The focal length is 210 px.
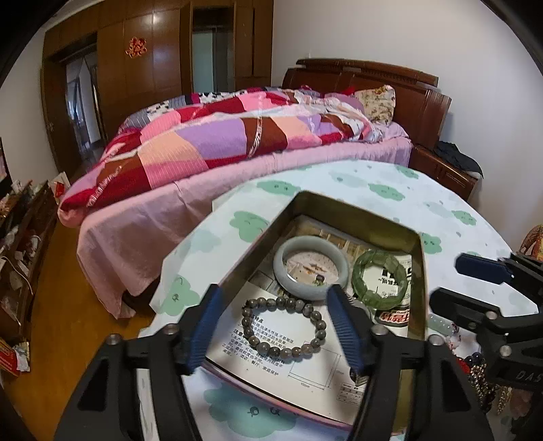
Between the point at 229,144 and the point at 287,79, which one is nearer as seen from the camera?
the point at 229,144

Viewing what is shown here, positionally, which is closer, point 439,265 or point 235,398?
point 235,398

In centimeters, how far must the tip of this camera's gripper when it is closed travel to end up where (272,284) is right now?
5.4

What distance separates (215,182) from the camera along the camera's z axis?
65.5cm

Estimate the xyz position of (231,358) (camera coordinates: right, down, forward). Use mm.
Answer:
(-30, 88, 126)

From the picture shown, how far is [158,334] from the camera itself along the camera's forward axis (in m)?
0.069

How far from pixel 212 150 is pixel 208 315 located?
26.69 inches

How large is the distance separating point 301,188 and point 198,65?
3879 millimetres

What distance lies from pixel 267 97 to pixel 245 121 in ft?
1.481

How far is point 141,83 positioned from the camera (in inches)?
70.89

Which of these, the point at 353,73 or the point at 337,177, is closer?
the point at 337,177

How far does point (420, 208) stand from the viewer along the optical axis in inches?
11.47

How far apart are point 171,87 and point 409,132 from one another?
2894 millimetres

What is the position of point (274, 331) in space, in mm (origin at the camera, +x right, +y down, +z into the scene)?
(1, 76, 150)

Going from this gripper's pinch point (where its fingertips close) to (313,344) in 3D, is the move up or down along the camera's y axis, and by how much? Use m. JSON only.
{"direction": "down", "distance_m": 0.048}

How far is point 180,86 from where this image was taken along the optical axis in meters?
2.168

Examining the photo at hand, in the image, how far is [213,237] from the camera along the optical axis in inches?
8.80

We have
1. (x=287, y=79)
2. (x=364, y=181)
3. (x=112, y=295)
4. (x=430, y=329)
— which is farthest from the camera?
(x=287, y=79)

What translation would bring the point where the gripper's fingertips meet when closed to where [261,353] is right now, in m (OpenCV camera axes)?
(-0.008, 0.051, 0.002)

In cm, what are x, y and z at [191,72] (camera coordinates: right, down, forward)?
(-105.5, -207.2, 193.1)

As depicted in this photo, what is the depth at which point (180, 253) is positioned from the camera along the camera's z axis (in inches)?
8.93

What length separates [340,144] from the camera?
0.940 metres

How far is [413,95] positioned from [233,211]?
5.575 ft

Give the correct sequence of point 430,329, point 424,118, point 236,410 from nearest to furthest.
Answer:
point 236,410, point 430,329, point 424,118

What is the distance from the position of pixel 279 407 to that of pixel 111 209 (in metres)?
0.696

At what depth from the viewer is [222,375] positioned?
3.38 inches

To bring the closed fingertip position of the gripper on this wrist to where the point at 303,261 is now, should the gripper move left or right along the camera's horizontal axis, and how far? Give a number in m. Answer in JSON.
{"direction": "right", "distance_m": 0.030}
